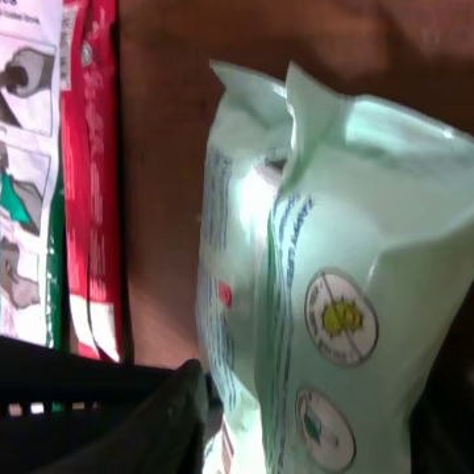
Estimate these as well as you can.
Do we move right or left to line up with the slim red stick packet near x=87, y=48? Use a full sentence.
Measured against the claw, the slim red stick packet near x=87, y=48 lies left.
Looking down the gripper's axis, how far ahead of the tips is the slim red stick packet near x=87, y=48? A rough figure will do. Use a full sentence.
Looking down the gripper's axis, the fingertips are behind the slim red stick packet near x=87, y=48 by 10 cm.
